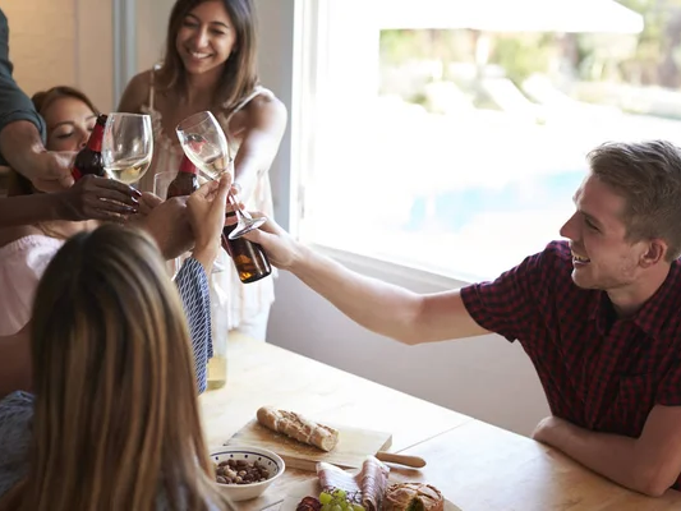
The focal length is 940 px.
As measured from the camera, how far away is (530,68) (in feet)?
9.28

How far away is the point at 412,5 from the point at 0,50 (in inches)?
51.6

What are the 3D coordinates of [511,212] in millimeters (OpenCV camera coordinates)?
(537, -134, 2935)

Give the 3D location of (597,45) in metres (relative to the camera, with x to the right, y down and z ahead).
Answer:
(0.73, -0.60, 2.67)

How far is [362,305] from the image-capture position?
6.82ft

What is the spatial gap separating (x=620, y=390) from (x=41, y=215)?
1161 millimetres

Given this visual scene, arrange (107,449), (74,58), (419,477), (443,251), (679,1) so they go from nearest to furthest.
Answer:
(107,449) → (419,477) → (679,1) → (443,251) → (74,58)

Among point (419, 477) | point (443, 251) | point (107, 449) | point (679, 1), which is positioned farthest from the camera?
point (443, 251)

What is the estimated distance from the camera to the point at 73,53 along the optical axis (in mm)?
3876

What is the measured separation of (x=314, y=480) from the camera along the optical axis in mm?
1459

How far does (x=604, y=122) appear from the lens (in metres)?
2.70

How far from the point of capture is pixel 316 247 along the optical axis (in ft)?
11.1

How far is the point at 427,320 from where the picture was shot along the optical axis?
6.73 ft

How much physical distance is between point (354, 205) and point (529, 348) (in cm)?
155

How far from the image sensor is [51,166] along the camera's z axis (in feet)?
6.83

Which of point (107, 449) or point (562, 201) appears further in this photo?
point (562, 201)

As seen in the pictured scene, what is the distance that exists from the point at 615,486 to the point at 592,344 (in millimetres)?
306

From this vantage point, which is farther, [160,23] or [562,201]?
[160,23]

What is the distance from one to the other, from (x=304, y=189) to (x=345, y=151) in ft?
0.67

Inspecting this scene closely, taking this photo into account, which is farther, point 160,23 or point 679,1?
point 160,23

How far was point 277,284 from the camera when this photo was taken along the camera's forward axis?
3475 millimetres

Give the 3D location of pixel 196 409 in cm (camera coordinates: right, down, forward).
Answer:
(-16, 17, 101)

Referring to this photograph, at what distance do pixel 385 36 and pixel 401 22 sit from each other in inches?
4.0
